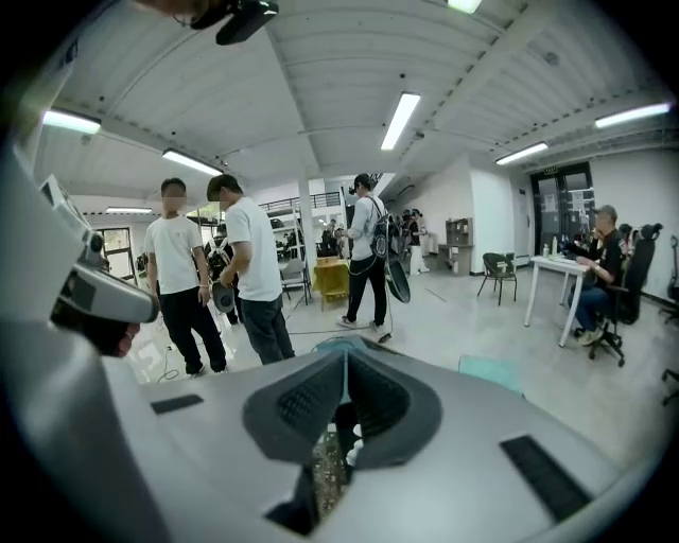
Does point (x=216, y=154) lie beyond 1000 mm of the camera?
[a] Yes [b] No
[a] Yes
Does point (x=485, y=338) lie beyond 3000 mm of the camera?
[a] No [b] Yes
[a] No
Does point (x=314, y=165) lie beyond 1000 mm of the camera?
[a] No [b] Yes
[b] Yes
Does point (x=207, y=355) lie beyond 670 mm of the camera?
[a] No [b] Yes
[b] Yes
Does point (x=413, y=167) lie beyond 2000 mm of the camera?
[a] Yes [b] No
[a] Yes
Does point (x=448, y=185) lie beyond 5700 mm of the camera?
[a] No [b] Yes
[a] No
